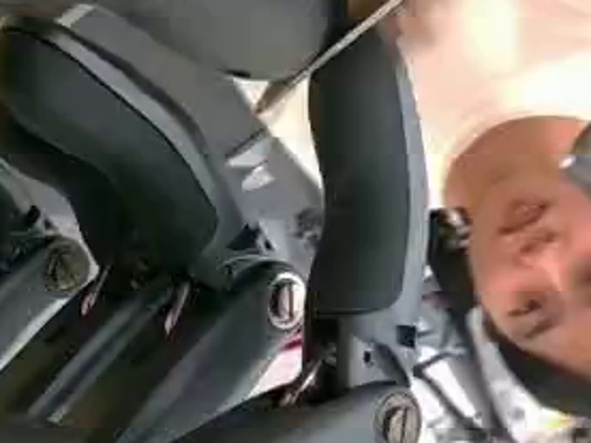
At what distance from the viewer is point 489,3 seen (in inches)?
34.37

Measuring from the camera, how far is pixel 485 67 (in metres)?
0.88

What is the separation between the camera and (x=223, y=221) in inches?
5.77

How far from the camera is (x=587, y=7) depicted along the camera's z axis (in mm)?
860
